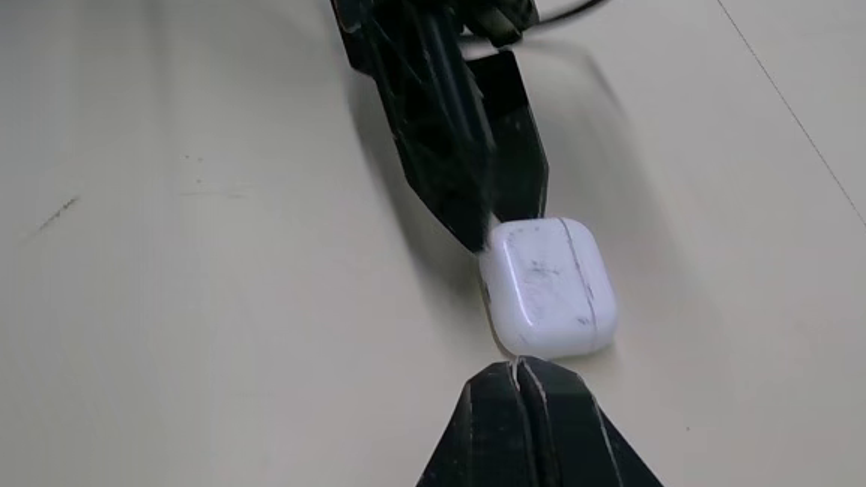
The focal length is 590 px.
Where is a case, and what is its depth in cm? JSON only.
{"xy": [547, 285], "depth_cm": 20.1}
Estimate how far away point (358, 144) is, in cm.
23.9
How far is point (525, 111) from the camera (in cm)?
21.7
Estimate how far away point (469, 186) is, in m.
0.184
